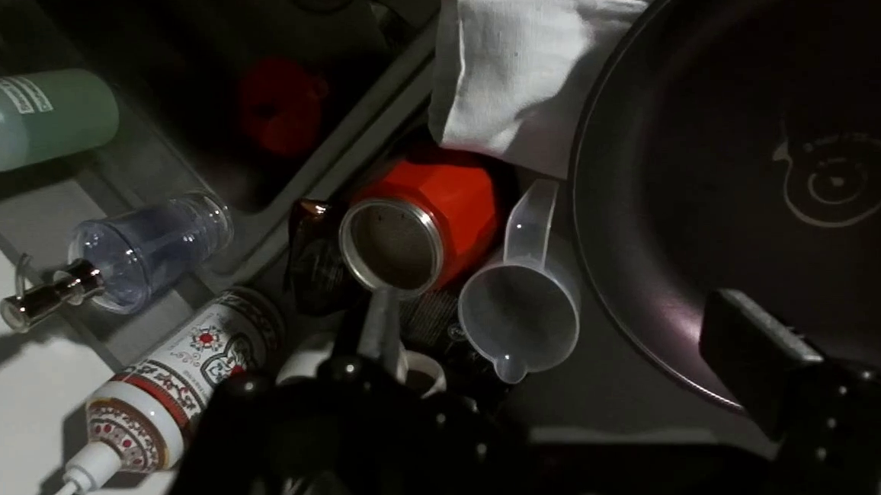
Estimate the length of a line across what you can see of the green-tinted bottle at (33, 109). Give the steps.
True size: about 8.0 cm
Edge pixels: (29, 74), (40, 162)
Size in the image = sqrt((40 - 29)^2 + (162 - 74)^2) = 89 px
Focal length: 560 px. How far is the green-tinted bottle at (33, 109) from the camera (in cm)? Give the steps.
Distance from the camera = focal length * true size / size in the image = 560 * 8.0 / 89 = 50.3 cm
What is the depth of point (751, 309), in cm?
14.6
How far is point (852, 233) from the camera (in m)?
0.349
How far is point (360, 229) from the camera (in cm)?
38.3
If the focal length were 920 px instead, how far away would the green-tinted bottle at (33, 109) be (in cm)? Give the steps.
Distance from the camera = focal length * true size / size in the image = 920 * 8.0 / 89 = 82.7 cm
